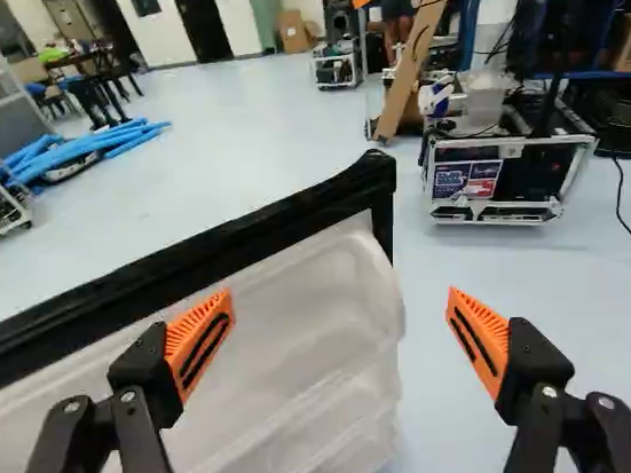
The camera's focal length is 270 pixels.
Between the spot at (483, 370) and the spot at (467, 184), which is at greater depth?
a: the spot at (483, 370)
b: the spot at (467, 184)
b: the spot at (467, 184)
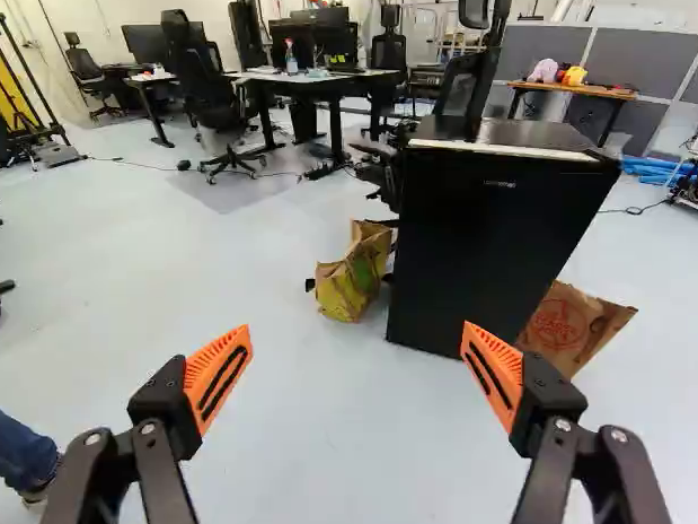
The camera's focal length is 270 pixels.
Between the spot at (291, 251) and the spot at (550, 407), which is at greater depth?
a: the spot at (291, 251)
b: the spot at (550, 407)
a: the spot at (291, 251)
